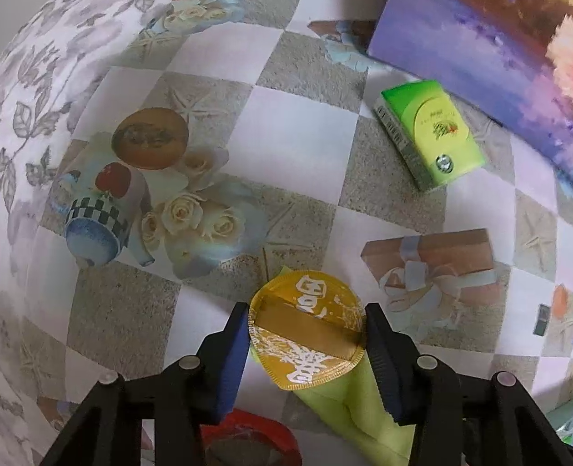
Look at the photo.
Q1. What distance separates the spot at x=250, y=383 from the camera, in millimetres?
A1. 126 millimetres, roughly.

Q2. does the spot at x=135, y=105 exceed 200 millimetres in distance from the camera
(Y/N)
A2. N.

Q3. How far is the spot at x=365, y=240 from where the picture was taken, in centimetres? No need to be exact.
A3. Somewhere near 14 centimetres.

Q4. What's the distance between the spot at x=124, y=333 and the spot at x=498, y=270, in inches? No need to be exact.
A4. approx 9 inches

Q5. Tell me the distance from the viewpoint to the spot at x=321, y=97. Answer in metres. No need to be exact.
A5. The depth is 0.16 metres.

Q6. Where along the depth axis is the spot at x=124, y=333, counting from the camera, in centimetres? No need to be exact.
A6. About 12 centimetres.

